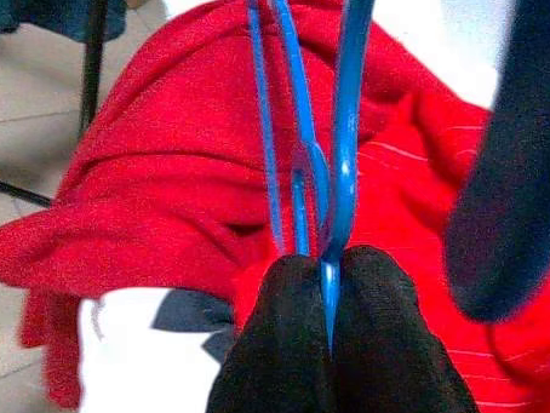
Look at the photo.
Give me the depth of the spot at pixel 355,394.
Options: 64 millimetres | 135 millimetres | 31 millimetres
64 millimetres
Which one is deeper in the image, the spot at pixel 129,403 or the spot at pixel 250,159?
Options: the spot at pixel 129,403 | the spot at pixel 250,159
the spot at pixel 250,159
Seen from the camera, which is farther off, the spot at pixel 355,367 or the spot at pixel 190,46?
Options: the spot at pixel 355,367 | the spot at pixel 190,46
the spot at pixel 190,46
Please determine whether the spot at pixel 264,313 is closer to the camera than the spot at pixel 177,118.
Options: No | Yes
Yes
